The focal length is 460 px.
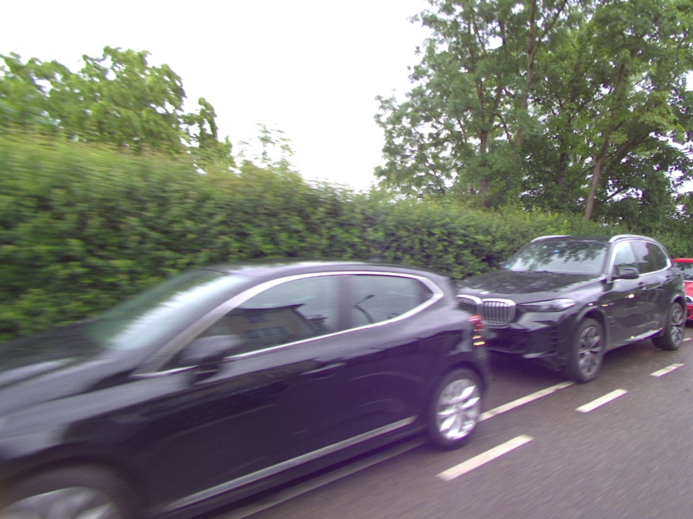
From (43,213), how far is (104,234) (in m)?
0.63

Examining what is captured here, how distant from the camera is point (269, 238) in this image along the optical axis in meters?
7.10

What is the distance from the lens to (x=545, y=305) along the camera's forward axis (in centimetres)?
511

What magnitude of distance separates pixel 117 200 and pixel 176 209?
2.22ft

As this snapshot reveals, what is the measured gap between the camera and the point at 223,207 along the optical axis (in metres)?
6.76

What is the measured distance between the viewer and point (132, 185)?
6179 mm

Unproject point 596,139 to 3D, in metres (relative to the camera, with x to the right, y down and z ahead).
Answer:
(8.53, -3.94, 15.14)

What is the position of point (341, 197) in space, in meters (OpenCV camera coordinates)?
(-0.08, -1.04, 8.07)

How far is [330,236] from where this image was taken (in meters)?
7.92

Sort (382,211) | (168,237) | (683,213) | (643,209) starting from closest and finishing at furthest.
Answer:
(168,237) → (382,211) → (643,209) → (683,213)

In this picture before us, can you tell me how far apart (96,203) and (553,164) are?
51.3 ft

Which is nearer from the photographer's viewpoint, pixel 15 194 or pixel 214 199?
pixel 15 194

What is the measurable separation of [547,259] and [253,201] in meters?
4.90

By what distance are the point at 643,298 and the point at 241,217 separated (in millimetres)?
5763

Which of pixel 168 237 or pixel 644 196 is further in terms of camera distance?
pixel 644 196

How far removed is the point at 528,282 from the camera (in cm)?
540

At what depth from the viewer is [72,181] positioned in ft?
18.8

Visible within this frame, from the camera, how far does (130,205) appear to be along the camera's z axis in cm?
603

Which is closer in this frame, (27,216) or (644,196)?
(27,216)

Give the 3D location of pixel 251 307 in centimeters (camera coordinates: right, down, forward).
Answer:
(-82, 40, 410)

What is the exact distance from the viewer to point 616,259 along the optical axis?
19.6ft

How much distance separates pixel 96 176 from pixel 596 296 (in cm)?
612

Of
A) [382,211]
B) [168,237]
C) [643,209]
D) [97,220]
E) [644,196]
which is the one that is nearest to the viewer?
[97,220]
